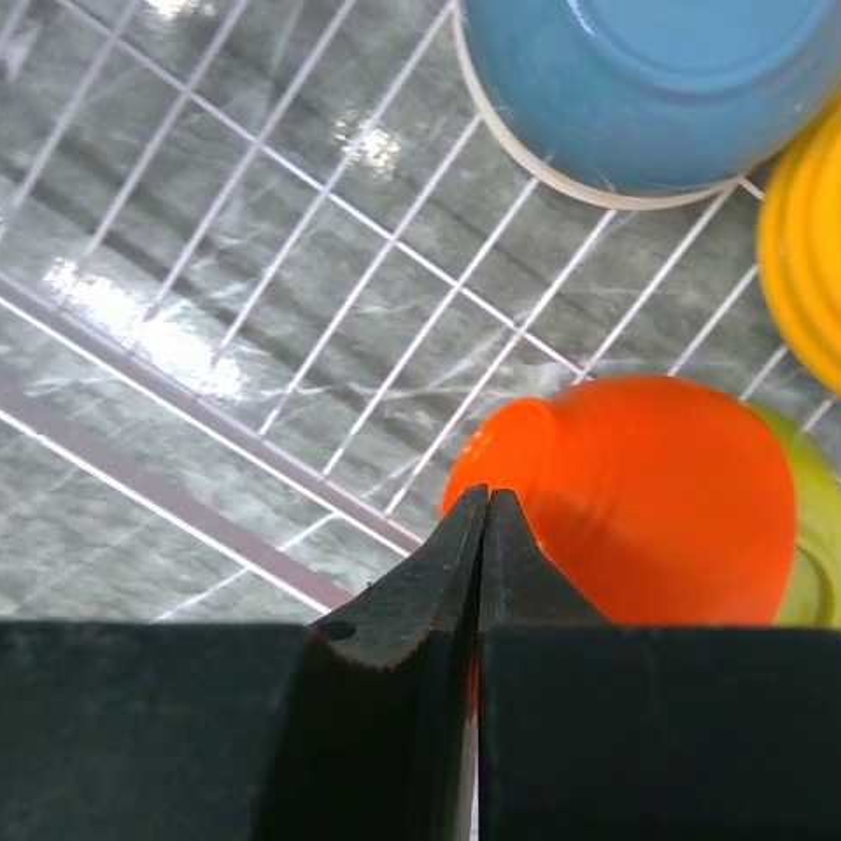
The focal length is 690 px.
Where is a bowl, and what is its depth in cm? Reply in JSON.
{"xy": [645, 104], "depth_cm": 17.3}
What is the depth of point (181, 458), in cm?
29.1
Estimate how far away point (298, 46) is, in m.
0.255
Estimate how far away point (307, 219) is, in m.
0.270
